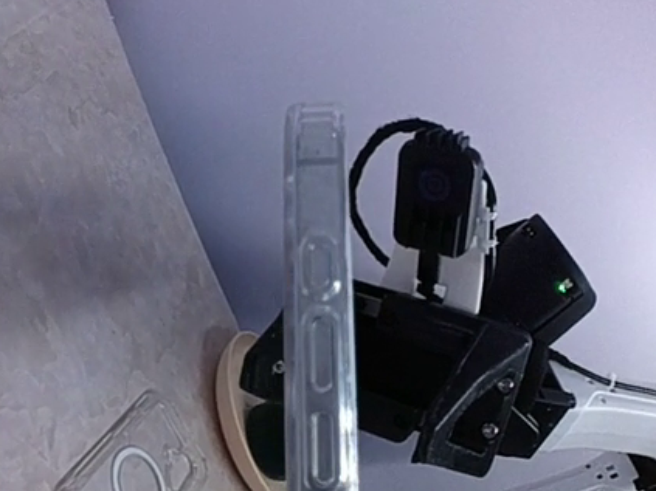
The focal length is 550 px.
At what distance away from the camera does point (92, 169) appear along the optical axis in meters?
0.44

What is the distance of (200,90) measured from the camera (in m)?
0.68

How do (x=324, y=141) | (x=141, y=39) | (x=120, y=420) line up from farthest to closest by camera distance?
(x=141, y=39)
(x=120, y=420)
(x=324, y=141)

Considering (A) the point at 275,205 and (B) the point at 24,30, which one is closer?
(B) the point at 24,30

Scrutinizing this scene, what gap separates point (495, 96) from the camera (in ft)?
2.09

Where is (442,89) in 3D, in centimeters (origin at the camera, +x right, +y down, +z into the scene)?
(14.1, -19.2, 64.5)

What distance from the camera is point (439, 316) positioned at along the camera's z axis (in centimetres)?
24.4

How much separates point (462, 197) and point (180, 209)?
426 millimetres

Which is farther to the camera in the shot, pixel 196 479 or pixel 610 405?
pixel 196 479

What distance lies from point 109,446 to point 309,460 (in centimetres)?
29.0

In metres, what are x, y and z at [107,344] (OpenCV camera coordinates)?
(-0.156, 0.070, 0.364)

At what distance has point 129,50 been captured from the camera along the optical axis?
69.1cm

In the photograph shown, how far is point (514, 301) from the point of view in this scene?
0.31 metres

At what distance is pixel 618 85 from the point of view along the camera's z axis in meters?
0.61

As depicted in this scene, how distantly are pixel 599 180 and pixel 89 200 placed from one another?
57.7 centimetres

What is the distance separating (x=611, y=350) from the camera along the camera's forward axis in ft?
2.13

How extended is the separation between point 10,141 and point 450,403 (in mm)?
329

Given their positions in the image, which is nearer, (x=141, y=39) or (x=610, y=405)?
(x=610, y=405)

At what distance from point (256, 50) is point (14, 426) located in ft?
1.81

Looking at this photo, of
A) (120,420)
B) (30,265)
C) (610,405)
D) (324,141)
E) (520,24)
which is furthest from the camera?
(520,24)

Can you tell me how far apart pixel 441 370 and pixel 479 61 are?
0.50 meters

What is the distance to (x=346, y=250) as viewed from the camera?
86mm

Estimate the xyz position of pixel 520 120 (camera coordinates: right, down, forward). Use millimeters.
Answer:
(236, -155, 636)
